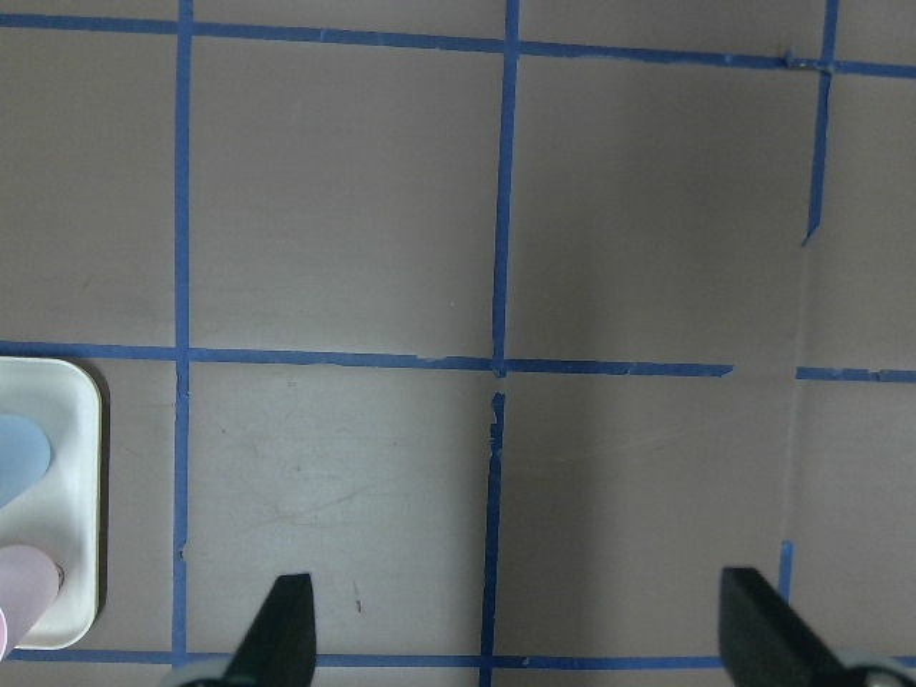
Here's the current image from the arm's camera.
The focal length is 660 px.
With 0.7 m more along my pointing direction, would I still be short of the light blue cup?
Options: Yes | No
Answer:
No
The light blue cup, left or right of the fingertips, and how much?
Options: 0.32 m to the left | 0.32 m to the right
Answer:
0.32 m to the left
